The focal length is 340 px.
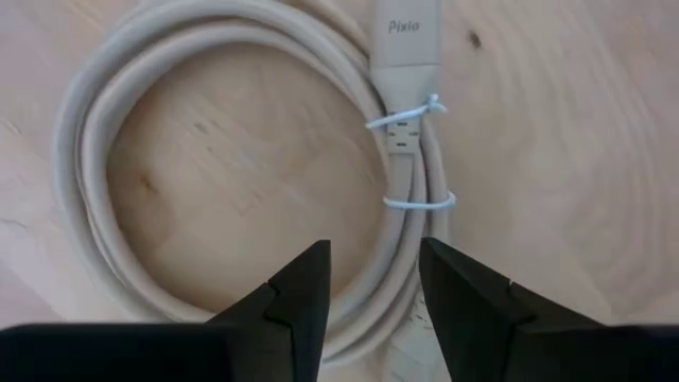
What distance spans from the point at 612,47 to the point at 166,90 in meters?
0.161

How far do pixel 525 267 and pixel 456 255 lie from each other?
6.6 cm

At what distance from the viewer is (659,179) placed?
128 millimetres

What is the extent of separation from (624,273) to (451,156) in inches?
3.41

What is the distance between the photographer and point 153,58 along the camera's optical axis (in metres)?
0.116

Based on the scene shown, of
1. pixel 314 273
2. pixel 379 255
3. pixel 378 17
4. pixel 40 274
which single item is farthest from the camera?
pixel 40 274

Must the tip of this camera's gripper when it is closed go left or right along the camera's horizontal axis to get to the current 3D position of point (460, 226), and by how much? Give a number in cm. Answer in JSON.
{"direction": "right", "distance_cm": 3.7}

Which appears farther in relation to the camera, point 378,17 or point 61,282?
point 61,282

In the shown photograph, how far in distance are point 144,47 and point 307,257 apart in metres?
0.094

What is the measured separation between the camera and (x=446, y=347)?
0.279 ft

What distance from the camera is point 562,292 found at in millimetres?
140

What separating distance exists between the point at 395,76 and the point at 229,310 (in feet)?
0.254

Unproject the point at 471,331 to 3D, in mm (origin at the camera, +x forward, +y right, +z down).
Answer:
(72, 27, 29)

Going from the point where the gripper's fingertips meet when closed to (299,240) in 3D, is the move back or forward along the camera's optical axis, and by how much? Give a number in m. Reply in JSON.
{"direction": "forward", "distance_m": 0.029}

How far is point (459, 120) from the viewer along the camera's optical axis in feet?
0.413

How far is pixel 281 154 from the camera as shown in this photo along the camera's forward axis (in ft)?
0.430

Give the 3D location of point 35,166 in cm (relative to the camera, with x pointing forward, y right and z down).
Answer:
(13.6, -12.2, -1.1)

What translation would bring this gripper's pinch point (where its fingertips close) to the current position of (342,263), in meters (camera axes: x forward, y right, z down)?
(0.031, -0.010, 0.010)

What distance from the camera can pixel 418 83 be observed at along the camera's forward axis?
0.101 m

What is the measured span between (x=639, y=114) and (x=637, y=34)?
1.08 inches

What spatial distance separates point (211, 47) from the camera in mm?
118

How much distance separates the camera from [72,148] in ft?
0.419

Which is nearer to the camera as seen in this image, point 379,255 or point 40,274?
point 379,255

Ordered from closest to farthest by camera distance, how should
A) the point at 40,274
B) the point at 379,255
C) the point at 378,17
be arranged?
the point at 378,17, the point at 379,255, the point at 40,274

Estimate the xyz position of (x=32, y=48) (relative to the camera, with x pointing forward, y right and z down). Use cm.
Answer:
(12.6, -11.4, -5.4)

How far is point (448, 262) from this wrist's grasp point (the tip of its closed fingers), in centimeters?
3.0
